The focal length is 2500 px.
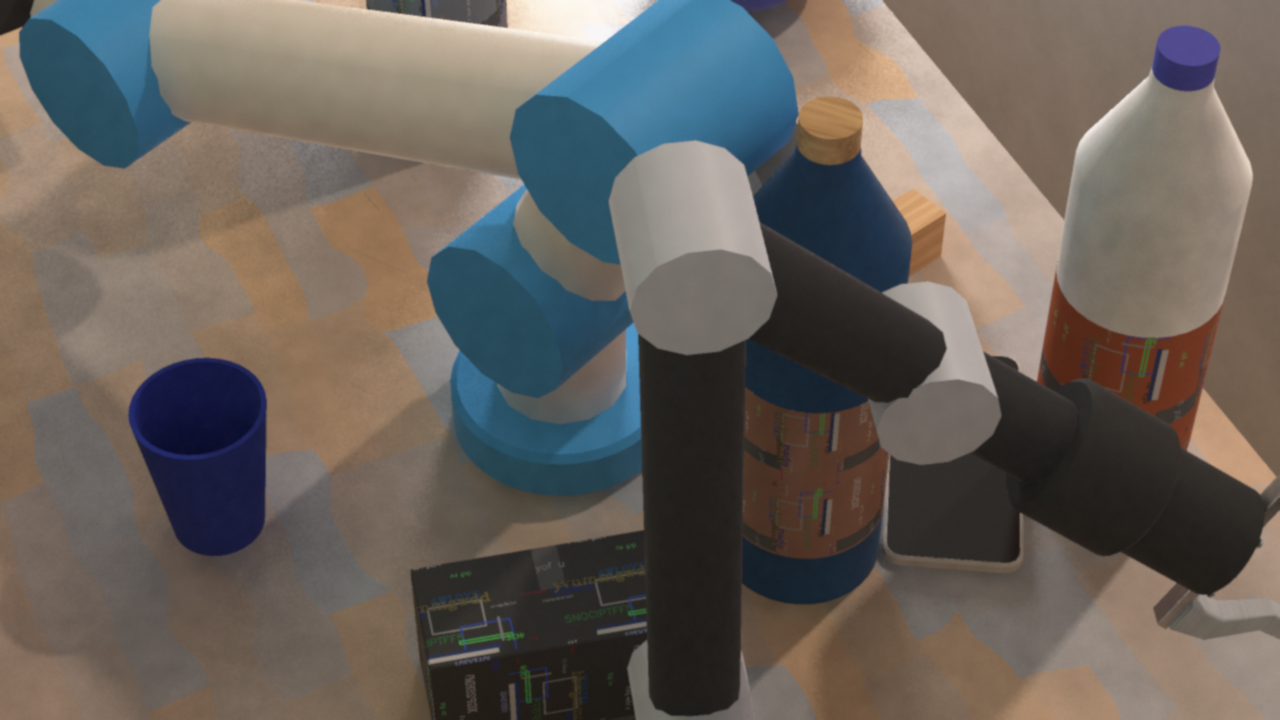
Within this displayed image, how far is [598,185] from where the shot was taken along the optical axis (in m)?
1.196

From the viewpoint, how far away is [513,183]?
5.200 feet

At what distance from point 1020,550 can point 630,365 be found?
244mm

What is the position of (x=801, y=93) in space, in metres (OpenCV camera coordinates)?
(0.106, -0.175, 1.645)

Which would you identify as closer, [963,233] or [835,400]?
[835,400]

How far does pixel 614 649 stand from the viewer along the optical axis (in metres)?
1.252

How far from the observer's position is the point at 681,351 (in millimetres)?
958

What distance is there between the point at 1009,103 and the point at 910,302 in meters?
1.069

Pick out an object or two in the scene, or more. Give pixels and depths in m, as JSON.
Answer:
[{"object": "bottle", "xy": [1150, 238], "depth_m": 1.229}]

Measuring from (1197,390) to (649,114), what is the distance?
35.9 centimetres

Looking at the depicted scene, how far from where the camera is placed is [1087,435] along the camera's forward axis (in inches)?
43.92

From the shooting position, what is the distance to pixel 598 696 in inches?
50.30

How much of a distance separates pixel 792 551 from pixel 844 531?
30 mm

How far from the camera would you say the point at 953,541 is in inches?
54.13

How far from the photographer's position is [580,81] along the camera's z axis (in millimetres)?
1182

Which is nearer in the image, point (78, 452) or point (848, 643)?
point (848, 643)

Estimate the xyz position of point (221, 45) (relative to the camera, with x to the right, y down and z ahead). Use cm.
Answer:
(-22.4, -16.8, 133.9)

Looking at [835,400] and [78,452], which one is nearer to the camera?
[835,400]
